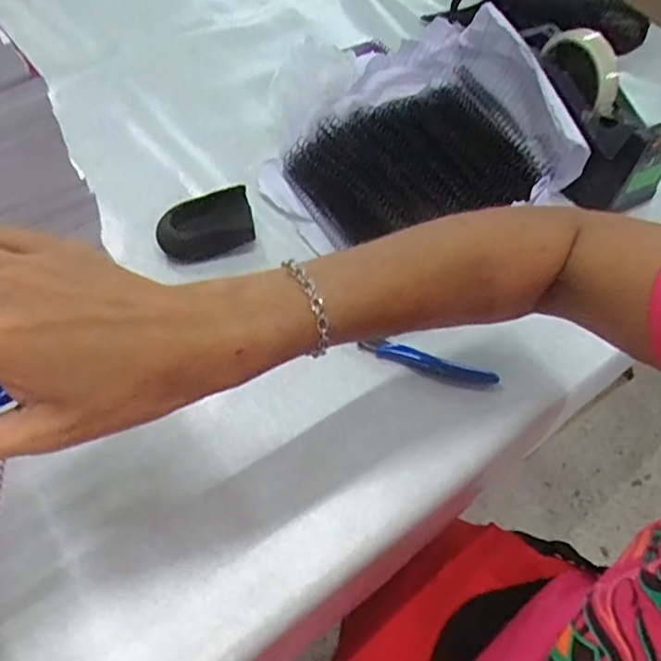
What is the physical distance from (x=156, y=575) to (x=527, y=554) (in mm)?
354

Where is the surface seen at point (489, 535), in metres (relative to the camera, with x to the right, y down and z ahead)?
(0.158, 0.204, 0.577)

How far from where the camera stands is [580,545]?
4.052ft

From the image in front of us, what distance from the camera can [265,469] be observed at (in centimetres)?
41.4

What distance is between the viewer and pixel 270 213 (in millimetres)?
560

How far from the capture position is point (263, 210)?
55.9 centimetres

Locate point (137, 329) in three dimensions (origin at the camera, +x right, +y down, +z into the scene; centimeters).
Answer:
(-7.9, -0.1, 23.7)

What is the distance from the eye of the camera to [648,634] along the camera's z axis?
278 mm

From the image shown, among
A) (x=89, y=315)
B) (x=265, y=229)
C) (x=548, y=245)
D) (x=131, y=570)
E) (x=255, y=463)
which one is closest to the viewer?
(x=89, y=315)

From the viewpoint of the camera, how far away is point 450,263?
30.8 cm

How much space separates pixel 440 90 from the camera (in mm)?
627

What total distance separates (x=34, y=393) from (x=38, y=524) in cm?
20.8

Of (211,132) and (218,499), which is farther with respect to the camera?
(211,132)

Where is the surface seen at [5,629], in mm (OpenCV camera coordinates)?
(-196, 180, 350)

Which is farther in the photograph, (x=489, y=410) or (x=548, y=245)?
(x=489, y=410)

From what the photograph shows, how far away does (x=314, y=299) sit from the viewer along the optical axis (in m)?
0.27

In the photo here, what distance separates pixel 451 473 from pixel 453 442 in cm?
2.3

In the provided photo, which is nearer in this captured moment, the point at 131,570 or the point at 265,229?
the point at 131,570

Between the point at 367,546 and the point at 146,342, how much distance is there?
228 millimetres

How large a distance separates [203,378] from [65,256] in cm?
7.8

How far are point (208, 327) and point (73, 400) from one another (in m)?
0.06

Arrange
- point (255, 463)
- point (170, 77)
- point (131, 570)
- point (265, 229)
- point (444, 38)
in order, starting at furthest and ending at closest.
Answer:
point (170, 77)
point (444, 38)
point (265, 229)
point (255, 463)
point (131, 570)

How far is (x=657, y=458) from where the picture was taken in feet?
4.32
